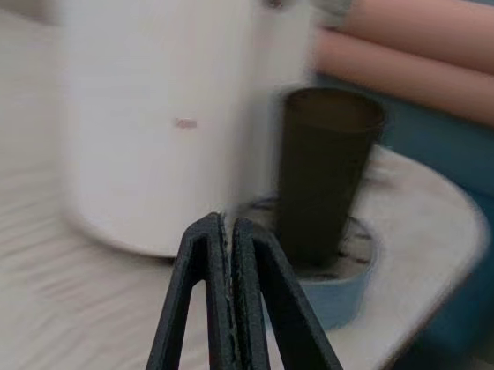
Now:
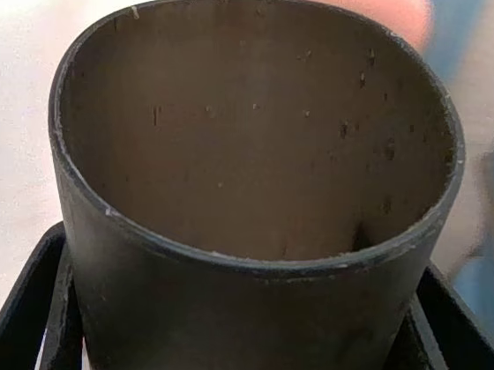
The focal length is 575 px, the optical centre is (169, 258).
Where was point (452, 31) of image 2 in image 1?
out of view
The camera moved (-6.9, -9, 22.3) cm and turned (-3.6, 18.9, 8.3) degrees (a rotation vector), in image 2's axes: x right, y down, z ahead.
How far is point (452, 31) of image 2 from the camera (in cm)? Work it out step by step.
In image 1: out of view, so can't triangulate
Estimated depth ≈ 97.3 cm
